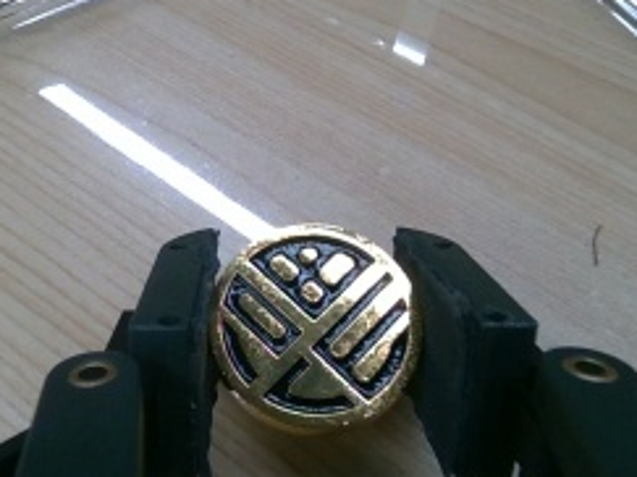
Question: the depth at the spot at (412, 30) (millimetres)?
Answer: Depth: 157 mm.

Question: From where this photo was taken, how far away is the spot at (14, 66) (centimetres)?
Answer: The depth is 14.6 cm.

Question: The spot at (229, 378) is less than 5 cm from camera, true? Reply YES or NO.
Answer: NO

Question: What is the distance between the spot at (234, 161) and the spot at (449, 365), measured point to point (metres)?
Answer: Around 0.080 m.

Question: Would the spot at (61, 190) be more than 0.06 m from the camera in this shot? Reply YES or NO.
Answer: YES

